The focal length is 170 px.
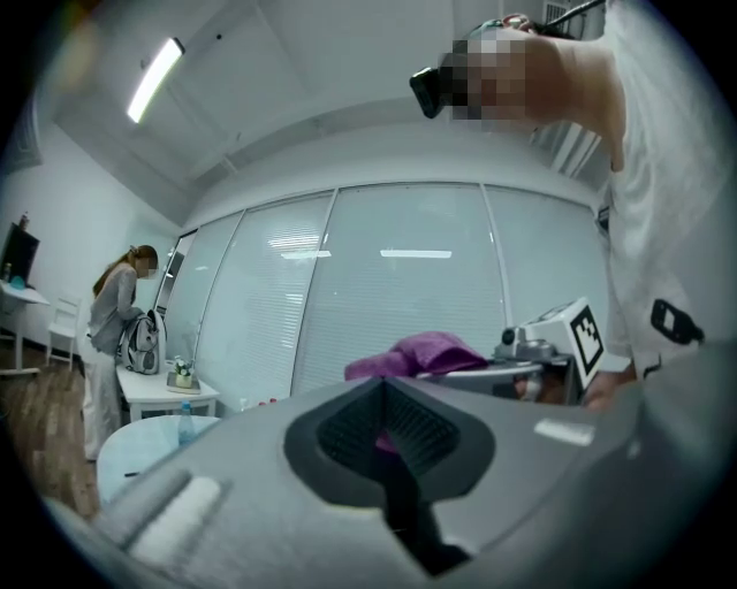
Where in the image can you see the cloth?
(420, 352)

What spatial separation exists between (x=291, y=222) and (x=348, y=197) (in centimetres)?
50.3

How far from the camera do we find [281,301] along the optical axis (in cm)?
105.0

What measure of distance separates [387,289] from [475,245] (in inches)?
23.27

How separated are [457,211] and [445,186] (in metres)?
0.261

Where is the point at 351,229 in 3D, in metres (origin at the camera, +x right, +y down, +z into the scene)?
(-0.165, -0.438, 1.131)

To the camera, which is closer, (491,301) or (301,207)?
(491,301)

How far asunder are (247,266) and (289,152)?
5.483 ft

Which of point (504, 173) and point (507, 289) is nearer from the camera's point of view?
point (507, 289)

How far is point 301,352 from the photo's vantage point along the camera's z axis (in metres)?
0.921

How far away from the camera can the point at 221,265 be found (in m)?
1.323

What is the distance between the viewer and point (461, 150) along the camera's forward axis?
4.022 ft

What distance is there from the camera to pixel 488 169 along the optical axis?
3.623 ft

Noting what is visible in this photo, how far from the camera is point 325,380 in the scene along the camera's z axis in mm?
849

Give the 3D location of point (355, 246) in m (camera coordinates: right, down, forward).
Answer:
(-0.133, -0.301, 1.079)

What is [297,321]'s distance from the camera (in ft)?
3.225

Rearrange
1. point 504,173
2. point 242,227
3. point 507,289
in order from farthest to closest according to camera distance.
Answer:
point 242,227, point 504,173, point 507,289

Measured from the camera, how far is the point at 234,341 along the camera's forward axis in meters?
1.031
